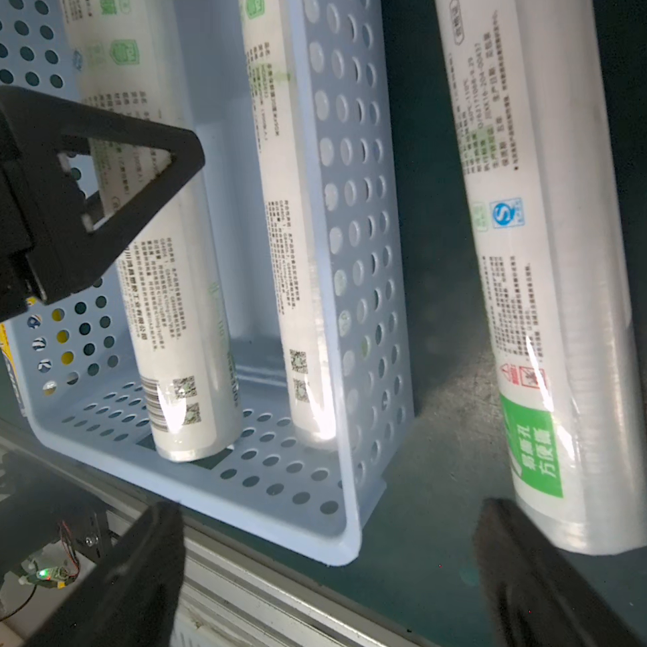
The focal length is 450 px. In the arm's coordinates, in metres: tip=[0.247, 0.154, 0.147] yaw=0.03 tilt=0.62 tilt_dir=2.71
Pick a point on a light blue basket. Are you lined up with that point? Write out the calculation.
Light blue basket: pixel (291, 492)
Spot straight below the gripper: (493, 339)
Gap right in the picture ≈ -0.067 m
Gap up in the picture ≈ -0.061 m
Picture right, in the arm's axes = (cos(yaw), sin(yaw)) = (cos(0.03), sin(0.03)) = (1.000, 0.030)
Picture up, in the arm's axes = (-sin(yaw), cos(yaw)) = (-0.030, 1.000)
Move = gap right * picture right + gap up * picture up = -0.067 * (1.000, 0.030) + (-0.061) * (-0.030, 1.000) = (-0.065, -0.063) m
New position = tip + move = (0.247, 0.154) + (-0.065, -0.063) = (0.182, 0.091) m
Length of the move = sqrt((-0.065)^2 + (-0.063)^2) = 0.091 m
Lined up (within 0.02 m)? 0.091 >= 0.02, so no
